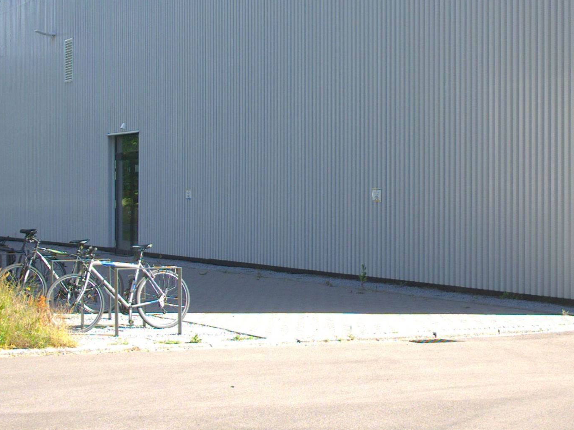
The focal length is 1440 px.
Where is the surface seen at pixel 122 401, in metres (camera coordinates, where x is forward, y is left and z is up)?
(10.41, 1.19, -1.33)

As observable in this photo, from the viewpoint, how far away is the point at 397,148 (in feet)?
76.9

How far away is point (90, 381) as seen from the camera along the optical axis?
38.5 ft

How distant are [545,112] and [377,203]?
496 centimetres

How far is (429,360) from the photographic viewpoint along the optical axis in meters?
13.6

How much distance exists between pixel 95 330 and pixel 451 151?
7.58 meters

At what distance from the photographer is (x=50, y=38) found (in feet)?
138

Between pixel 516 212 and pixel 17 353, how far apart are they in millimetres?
8655

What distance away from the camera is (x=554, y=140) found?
19.5 metres

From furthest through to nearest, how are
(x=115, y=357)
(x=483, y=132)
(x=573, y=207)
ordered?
(x=483, y=132) → (x=573, y=207) → (x=115, y=357)

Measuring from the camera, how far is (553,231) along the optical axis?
64.1 feet

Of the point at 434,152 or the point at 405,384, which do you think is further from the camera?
the point at 434,152

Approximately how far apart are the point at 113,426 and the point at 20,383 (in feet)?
8.54

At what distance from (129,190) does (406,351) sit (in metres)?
22.5

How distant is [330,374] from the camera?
12.4m

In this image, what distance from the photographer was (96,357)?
13919mm

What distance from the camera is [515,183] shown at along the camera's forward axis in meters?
20.3

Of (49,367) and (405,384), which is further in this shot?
(49,367)

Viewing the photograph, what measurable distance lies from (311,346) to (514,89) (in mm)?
6720

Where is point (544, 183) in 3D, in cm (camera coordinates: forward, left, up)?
(1977, -353, 43)

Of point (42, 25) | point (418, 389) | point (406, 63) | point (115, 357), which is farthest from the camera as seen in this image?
point (42, 25)

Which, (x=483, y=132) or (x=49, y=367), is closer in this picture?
(x=49, y=367)

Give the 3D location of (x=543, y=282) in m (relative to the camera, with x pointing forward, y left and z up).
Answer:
(19.79, -3.51, -0.92)
